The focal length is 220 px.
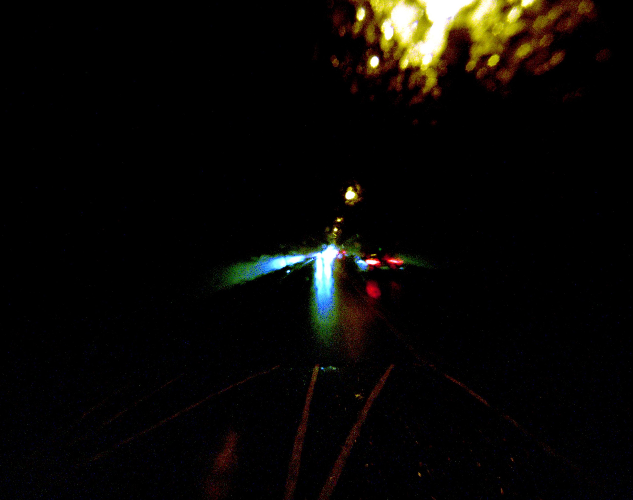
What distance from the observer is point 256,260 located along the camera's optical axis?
41.6ft

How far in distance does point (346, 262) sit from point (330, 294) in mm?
18333

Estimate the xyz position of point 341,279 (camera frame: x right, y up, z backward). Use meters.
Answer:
(1.33, -1.50, -12.57)

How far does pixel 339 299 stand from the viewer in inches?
290

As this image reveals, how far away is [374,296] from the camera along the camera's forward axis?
7592 millimetres

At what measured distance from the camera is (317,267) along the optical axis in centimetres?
2176

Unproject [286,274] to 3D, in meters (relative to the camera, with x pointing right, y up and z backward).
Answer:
(-2.05, -1.43, -14.72)

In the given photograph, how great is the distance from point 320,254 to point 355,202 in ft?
87.6

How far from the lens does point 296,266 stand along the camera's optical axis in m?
21.6

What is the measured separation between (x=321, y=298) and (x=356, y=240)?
4277cm

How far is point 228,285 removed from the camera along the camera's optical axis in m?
8.49

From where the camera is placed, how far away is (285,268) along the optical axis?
65.2 feet

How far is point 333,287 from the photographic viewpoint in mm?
9974

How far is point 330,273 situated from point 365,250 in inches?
915

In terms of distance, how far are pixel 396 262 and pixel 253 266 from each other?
24.6 ft

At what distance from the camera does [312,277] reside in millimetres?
13328

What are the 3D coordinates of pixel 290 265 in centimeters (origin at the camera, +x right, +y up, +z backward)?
(-282, -133, -2350)
